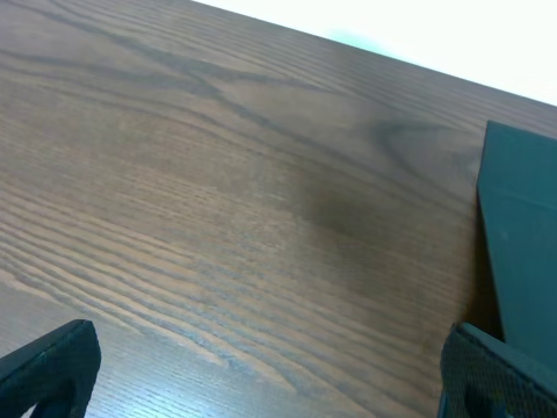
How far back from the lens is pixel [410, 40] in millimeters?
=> 398
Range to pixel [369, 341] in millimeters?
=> 321
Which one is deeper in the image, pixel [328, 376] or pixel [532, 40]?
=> pixel [532, 40]
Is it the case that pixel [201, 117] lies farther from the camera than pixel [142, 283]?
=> yes
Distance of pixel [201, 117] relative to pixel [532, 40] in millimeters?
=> 324
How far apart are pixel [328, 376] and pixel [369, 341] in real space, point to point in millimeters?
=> 45
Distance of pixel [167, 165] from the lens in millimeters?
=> 363
